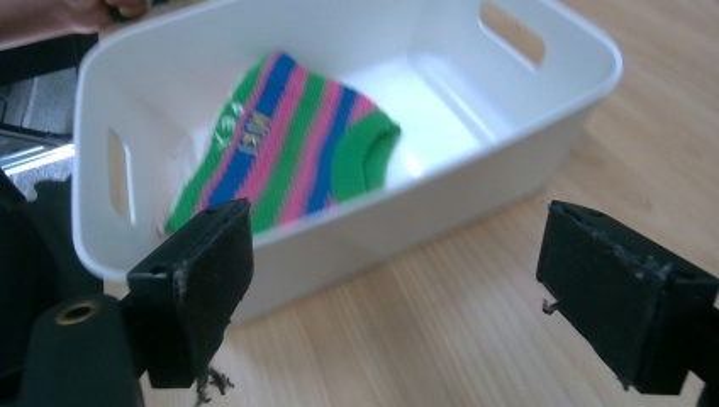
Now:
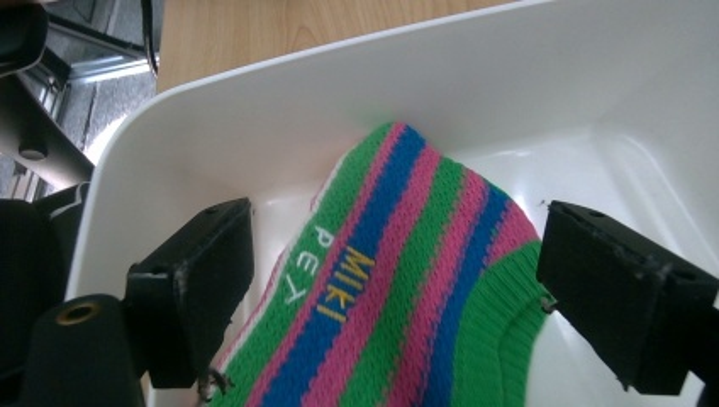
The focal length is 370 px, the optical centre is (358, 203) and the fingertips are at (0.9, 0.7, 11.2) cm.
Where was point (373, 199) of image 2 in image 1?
[267, 89]
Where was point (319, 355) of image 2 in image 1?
[243, 172]
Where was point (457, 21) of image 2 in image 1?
out of view
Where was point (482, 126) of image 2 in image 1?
[335, 56]
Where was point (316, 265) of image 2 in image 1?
[234, 124]
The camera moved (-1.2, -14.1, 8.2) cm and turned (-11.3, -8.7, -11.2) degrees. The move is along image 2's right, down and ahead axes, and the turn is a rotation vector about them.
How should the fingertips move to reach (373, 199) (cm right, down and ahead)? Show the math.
Same point in image 1: (267, 89)
Lens distortion: small
With the camera's turn undone = (267, 89) rotated by (11.3, 8.7, 11.2) degrees = (352, -5)
Parallax in y = -5 − 199 = -204 px
Pixels from centre = -5 − 203 = -208 px
Depth = (focal length × move down − pixels from centre × move ahead) / parallax = (370 × (-14.1) − (-208) × 8.2) / (-204) = (-5217 − (-1705.6)) / (-204) = -3511.4 / (-204) = 17.2 cm
Right of the camera = (x − centre x) × depth / focal length = (373 − 358) × 17.2 / 370 = 0.7 cm
Down from the camera = (y − centre y) × depth / focal length = (199 − 203) × 17.2 / 370 = -0.2 cm
Offset = (right, down, depth) − fingertips = (0.7, -0.2, 17.2) − (0.9, 0.7, 11.2) = (-0.2, -0.9, 6.0) cm
Between the fingers? no
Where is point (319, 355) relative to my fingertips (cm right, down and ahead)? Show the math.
Same point in image 1: (243, 172)
Lens distortion: small
With the camera's turn undone = (243, 172) rotated by (11.3, 8.7, 11.2) degrees = (314, 82)
Parallax in y = 82 − 355 = -273 px
Pixels from centre = 82 − 203 = -121 px
Depth = (focal length × move down − pixels from centre × move ahead) / parallax = (370 × (-14.1) − (-121) × 8.2) / (-273) = (-5217 − (-992.2)) / (-273) = -4224.8 / (-273) = 15.5 cm
Right of the camera = (x − centre x) × depth / focal length = (319 − 358) × 15.5 / 370 = -1.6 cm
Down from the camera = (y − centre y) × depth / focal length = (355 − 203) × 15.5 / 370 = 6.4 cm
Offset = (right, down, depth) − fingertips = (-1.6, 6.4, 15.5) − (0.9, 0.7, 11.2) = (-2.5, 5.7, 4.3) cm
Between the fingers? no
